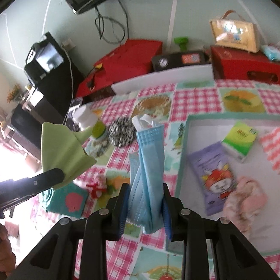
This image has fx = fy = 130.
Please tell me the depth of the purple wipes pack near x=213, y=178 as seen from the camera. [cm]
15.7 cm
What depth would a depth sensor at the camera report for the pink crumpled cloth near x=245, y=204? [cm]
9.9 cm
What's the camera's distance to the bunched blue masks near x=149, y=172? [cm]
8.9 cm
